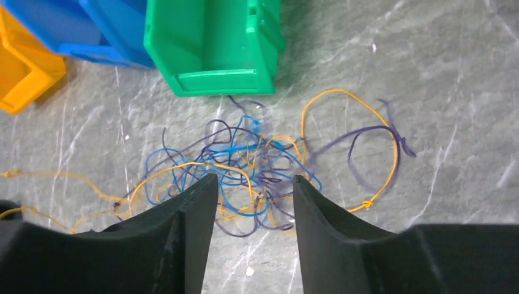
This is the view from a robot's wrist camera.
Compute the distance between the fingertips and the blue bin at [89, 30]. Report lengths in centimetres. ~38.2 cm
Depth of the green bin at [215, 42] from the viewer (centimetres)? ~31.8 cm
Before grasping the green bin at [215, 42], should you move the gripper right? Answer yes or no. no
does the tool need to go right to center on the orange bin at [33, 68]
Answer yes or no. no
